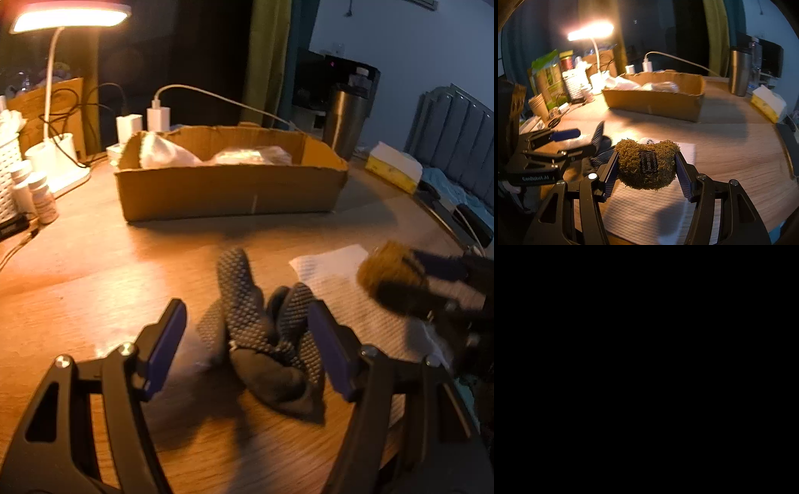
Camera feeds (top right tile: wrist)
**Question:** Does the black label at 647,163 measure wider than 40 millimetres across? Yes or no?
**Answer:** No.

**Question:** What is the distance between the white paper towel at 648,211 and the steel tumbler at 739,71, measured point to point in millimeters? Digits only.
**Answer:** 414

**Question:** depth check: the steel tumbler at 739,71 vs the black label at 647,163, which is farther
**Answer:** steel tumbler

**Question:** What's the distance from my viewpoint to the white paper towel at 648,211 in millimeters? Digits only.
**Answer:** 116

